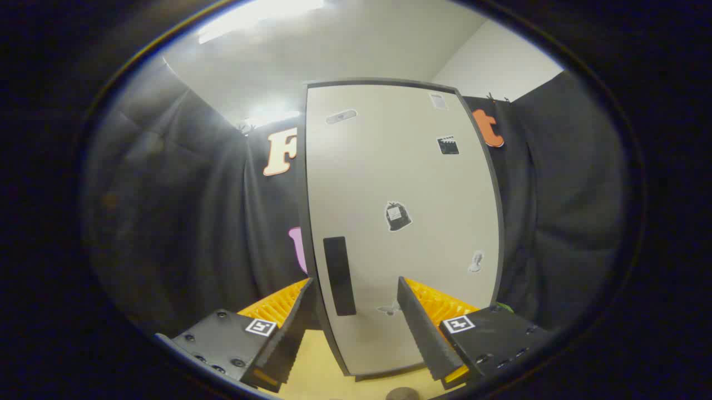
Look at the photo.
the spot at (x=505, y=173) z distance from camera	71.2 cm
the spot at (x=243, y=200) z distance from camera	85.8 cm
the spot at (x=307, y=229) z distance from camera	25.3 cm
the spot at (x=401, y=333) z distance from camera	23.5 cm
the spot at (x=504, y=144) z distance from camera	70.8 cm
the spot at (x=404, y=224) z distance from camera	26.7 cm
